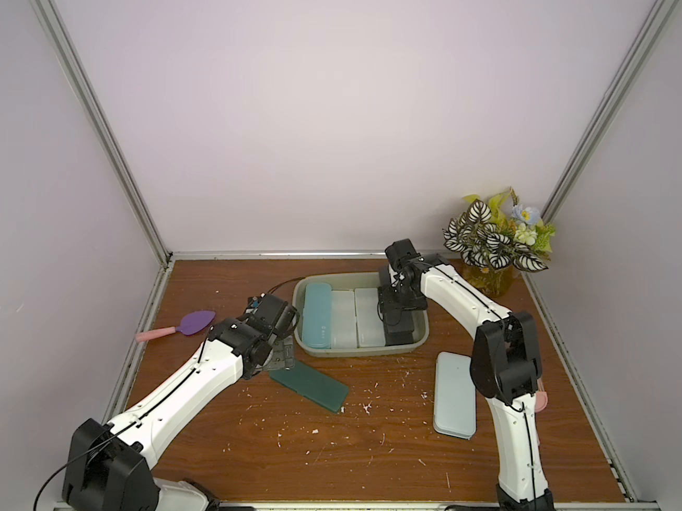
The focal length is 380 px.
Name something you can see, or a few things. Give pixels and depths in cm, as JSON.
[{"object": "artificial plant in amber vase", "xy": [495, 238], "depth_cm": 88.9}]
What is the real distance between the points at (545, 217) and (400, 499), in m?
0.88
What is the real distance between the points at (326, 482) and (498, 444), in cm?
36.2
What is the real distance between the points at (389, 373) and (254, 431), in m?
0.36
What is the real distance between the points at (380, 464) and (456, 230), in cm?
58.7
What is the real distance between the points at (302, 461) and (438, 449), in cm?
30.6
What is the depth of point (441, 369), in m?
0.95
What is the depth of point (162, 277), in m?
1.25
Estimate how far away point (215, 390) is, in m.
0.53
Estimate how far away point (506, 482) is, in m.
0.66
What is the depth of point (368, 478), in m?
0.81
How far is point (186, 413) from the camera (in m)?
0.48
